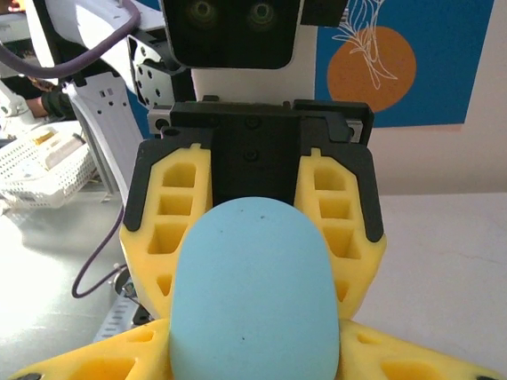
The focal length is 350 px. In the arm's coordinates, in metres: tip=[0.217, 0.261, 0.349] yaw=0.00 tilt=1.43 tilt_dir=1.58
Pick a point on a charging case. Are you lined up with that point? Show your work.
Charging case: pixel (253, 311)
Going straight down, the gripper lands at: (256, 337)
Offset right in the image ≈ 0.001 m
Offset up in the image ≈ -0.007 m (measured in the arm's xy plane; from this camera angle, the point appears above the landing spot)
Image right, in the arm's axes = (cos(yaw), sin(yaw)) = (cos(0.00), sin(0.00)) = (1.000, 0.000)
Image up, in the arm's axes = (-sin(yaw), cos(yaw)) = (0.000, 1.000)
Move = offset right × image right + offset up × image up = 0.001 × (1.000, 0.000) + (-0.007) × (0.000, 1.000) = (0.001, -0.007) m
New position = tip + move = (0.217, 0.261) + (0.001, -0.007) = (0.218, 0.254) m
Length of the move = √(0.001² + (-0.007)²) = 0.007 m
Lined up (within 0.02 m)? 0.007 < 0.02, so yes
